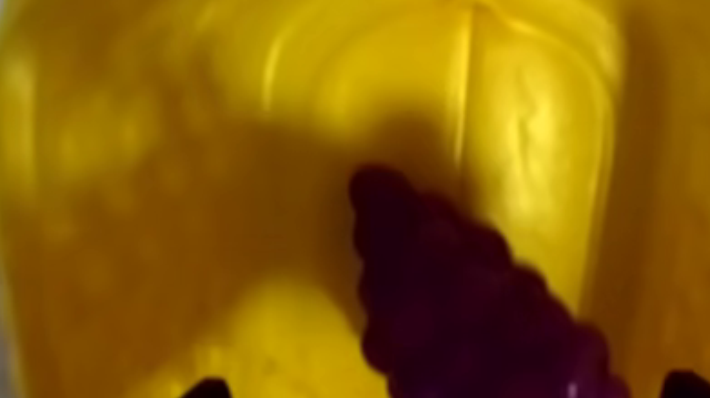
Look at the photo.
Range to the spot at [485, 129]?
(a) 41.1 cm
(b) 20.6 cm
b
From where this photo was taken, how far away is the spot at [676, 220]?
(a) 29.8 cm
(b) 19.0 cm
b
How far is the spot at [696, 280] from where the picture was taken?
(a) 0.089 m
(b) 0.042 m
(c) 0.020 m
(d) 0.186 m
d
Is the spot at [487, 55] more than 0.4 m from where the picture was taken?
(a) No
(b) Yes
a
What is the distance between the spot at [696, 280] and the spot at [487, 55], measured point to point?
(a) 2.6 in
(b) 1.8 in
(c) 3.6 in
c
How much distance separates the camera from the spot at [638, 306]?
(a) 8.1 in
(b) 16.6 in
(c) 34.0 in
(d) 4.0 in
a
